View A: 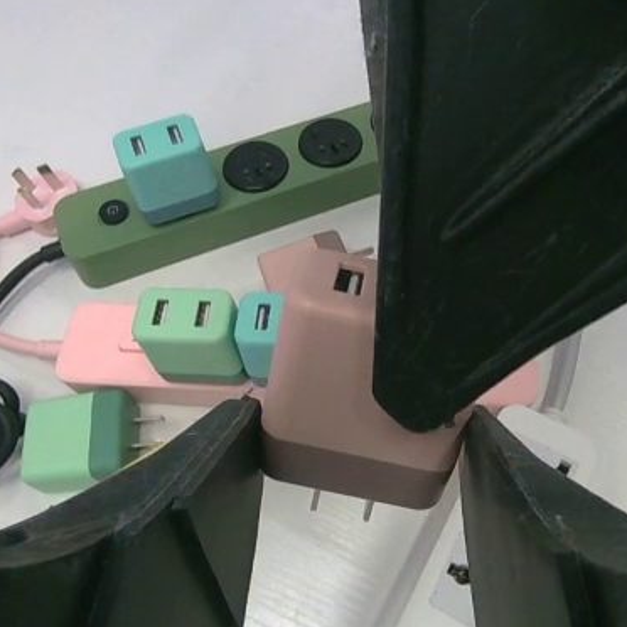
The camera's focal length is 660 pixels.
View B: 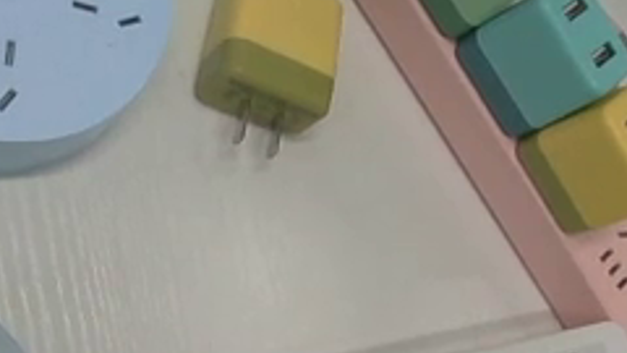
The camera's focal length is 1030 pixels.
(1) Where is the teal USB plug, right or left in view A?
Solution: left
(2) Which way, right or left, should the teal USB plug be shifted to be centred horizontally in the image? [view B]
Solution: left
